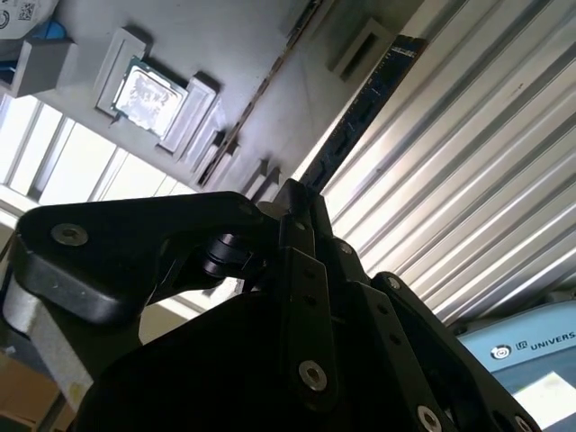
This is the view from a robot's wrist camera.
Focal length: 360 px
For the surface at (x=491, y=350) and the surface at (x=133, y=70), how much farther from the camera is the first, in centimeters? Round it.

9 centimeters

Estimate how far the ram at pixel (x=364, y=112) lies from the surface at (x=125, y=340) in the physical scene. Report lengths in centimeters. Round it.

12 centimeters

In terms of depth, which comes first from the camera: the ram at pixel (x=364, y=112) or the surface at (x=326, y=126)?

The ram at pixel (x=364, y=112)

Which is nearer in depth, the surface at (x=438, y=208) or the surface at (x=114, y=206)?

The surface at (x=114, y=206)

What distance separates the surface at (x=125, y=340) from the camera, in centimeters? Round it.

7 centimeters

For this image, determine the depth of the surface at (x=539, y=237). Report lengths in centimeters. Round it.

29 centimeters

How far is the surface at (x=133, y=70) to the surface at (x=539, y=237), in centimeters? Round it.

33 centimeters

